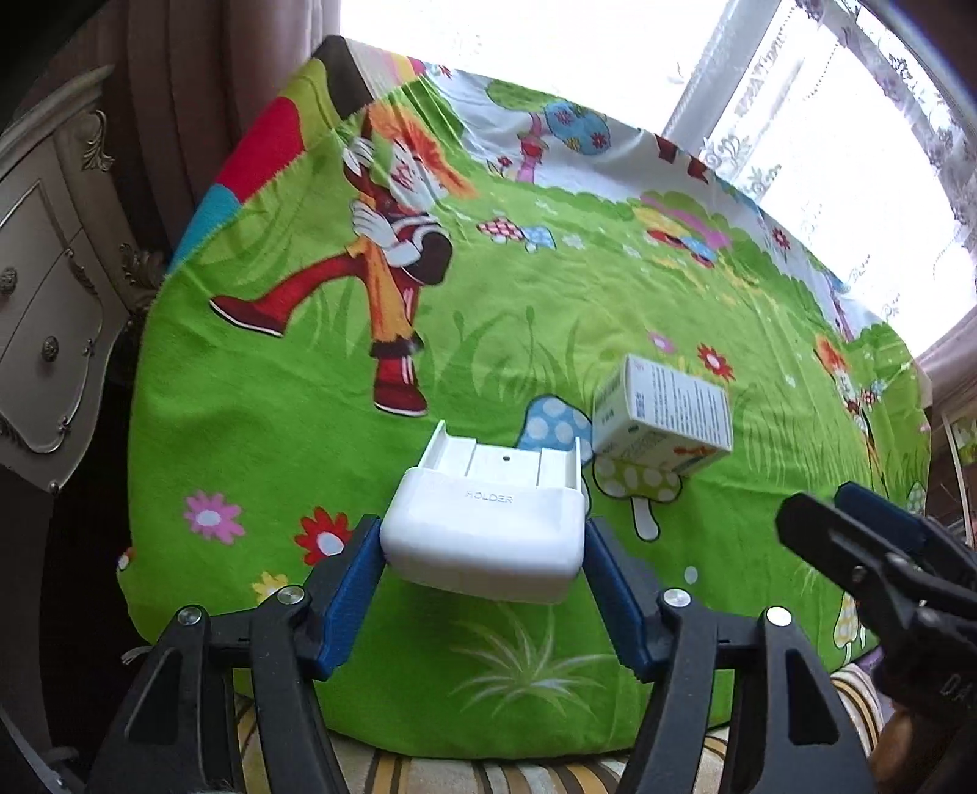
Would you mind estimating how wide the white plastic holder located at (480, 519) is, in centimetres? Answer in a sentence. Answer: For the white plastic holder located at (480, 519), the width is 5.9 cm.
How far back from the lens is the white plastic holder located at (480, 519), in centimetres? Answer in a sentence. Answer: Along the camera's viewing axis, the white plastic holder located at (480, 519) is 10.8 cm out.
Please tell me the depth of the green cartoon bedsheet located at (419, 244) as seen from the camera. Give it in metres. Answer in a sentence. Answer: Measured from the camera, the green cartoon bedsheet located at (419, 244) is 0.236 m away.
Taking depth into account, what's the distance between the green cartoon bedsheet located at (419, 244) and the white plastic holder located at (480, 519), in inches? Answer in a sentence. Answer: The actual distance between the green cartoon bedsheet located at (419, 244) and the white plastic holder located at (480, 519) is close to 8.0 in.
